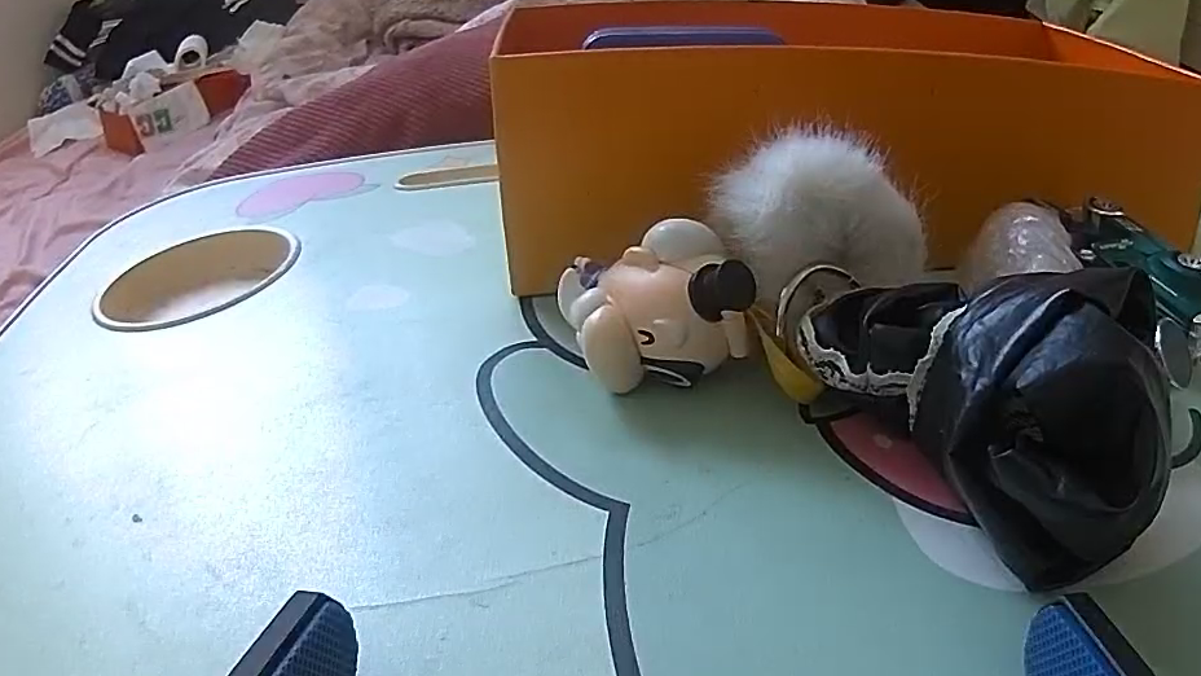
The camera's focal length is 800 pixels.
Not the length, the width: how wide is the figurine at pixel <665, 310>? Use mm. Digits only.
39
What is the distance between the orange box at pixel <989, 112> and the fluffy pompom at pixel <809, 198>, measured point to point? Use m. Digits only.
0.083
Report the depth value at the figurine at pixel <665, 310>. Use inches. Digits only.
6.4
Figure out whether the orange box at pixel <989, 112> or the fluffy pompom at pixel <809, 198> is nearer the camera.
fluffy pompom
